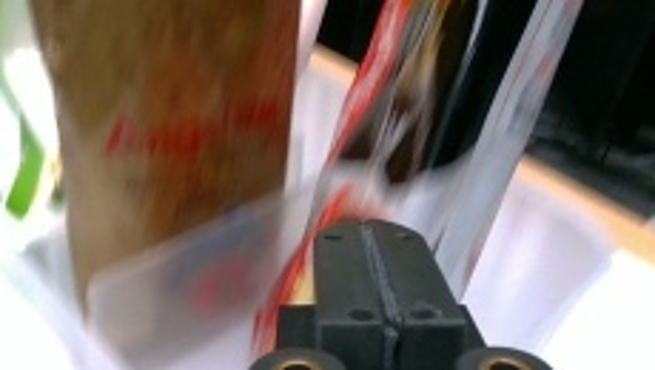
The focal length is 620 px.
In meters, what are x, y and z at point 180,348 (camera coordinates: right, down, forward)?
(-0.062, 0.069, 0.255)

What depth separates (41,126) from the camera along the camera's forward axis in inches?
9.54

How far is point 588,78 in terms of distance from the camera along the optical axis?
1.698 meters

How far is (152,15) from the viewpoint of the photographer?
18.1cm

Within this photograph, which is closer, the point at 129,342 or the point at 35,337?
the point at 129,342

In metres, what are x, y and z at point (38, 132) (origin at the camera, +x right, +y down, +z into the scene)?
(-0.115, -0.021, 0.244)

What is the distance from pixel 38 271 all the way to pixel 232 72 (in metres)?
0.099

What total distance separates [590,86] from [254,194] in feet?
5.368

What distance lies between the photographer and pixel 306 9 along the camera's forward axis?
8.76 inches

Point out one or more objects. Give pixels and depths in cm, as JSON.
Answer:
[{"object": "brown packet", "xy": [166, 69], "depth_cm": 19.0}]

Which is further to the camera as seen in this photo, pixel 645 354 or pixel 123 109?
pixel 645 354

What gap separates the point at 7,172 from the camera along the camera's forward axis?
254 millimetres

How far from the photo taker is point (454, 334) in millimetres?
77

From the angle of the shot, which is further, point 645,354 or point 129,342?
point 645,354

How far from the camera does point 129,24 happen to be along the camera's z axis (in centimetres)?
17.9

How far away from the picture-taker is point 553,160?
175.3 centimetres

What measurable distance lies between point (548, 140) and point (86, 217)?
1800 millimetres

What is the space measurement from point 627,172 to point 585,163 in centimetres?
12.0
